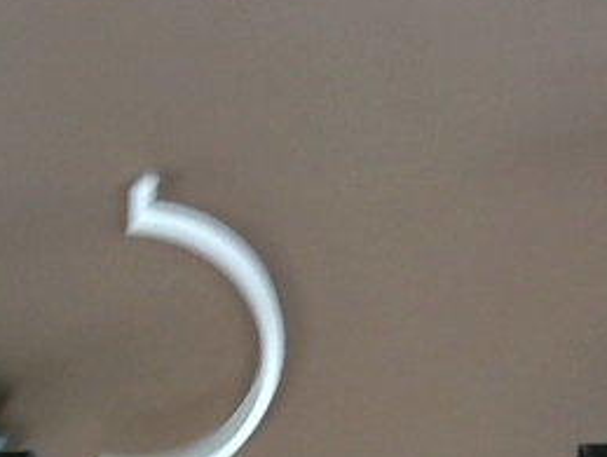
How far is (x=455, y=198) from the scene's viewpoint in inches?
21.00

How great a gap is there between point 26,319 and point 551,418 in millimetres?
321

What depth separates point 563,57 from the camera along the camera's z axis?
0.521 metres

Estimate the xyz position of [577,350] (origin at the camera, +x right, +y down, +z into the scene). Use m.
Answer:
(0.172, 0.076, 0.569)

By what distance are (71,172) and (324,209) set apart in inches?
5.54

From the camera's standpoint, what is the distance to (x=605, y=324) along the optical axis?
56.7cm

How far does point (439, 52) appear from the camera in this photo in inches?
20.10

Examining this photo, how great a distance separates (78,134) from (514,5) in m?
0.255

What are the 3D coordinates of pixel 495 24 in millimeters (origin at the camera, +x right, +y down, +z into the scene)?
(111, -118, 511)

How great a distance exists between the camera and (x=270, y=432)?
554 mm

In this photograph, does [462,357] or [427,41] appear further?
[462,357]

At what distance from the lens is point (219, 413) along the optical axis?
546mm

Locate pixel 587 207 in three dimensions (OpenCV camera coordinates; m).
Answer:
(0.174, -0.013, 0.546)

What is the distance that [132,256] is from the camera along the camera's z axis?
51.7 centimetres

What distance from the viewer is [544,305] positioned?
21.96 inches

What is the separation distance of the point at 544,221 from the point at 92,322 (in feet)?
0.883

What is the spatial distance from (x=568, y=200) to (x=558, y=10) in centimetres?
11.5

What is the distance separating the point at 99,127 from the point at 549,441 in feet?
1.104

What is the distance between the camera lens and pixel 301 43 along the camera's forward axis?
1.638ft

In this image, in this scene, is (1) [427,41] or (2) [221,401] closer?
(1) [427,41]
